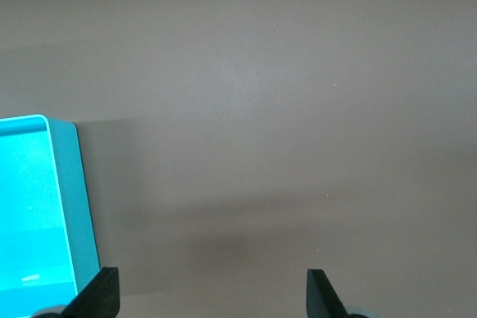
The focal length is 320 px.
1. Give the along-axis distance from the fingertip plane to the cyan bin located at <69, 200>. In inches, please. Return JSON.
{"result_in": 13.5}
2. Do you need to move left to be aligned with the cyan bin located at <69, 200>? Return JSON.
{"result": true}
